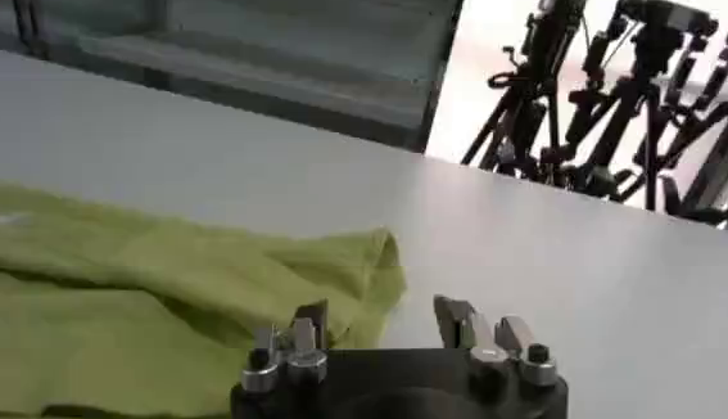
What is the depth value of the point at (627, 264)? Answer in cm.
39.4 centimeters.
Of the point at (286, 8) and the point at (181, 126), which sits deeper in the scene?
The point at (286, 8).
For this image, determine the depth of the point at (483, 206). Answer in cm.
44.5 centimeters.
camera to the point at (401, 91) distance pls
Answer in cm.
116.1 centimeters.
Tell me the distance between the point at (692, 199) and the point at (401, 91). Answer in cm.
89.3 centimeters.
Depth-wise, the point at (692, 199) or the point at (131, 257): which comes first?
The point at (131, 257).
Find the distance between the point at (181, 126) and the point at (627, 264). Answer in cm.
49.4 centimeters.
